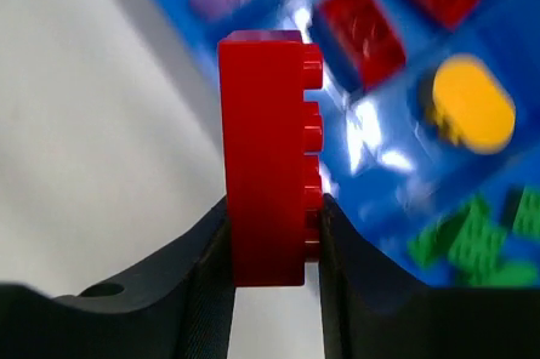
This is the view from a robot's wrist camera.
The breadth of the yellow oval lego located at (x=473, y=113) is about 6.5 cm.
By my estimate, the green block located at (x=533, y=214) is 31.9 cm from the camera.
The real-world distance between the green block located at (x=533, y=214) and the yellow oval lego located at (x=473, y=113) is approximately 8.3 cm.
